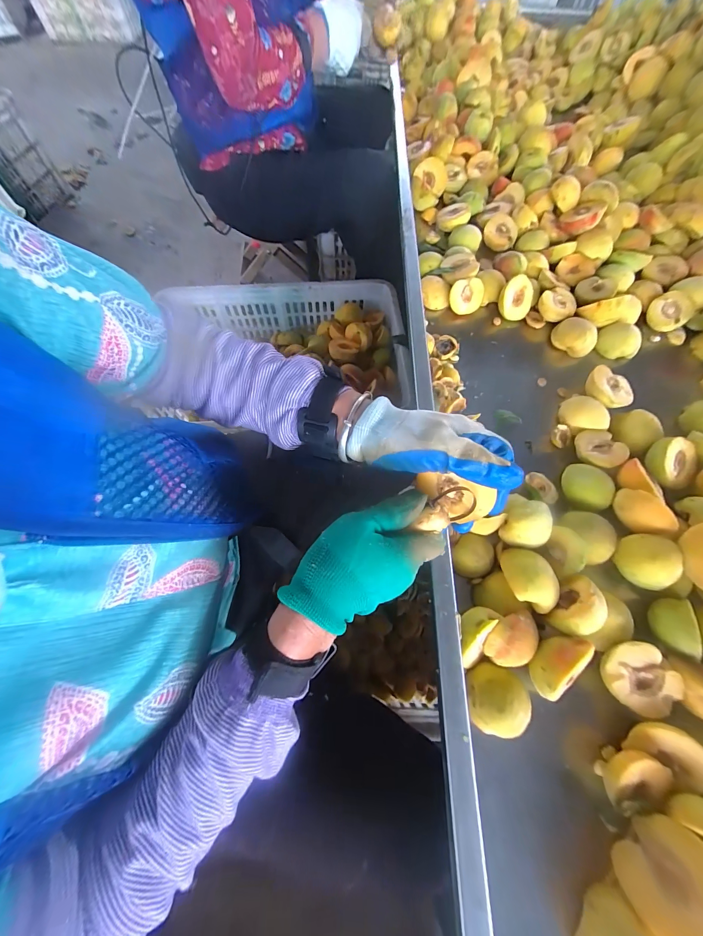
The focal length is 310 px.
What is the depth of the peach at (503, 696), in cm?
30.3
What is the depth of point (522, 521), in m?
0.326
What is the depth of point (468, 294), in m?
0.501
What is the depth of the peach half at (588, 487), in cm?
40.0
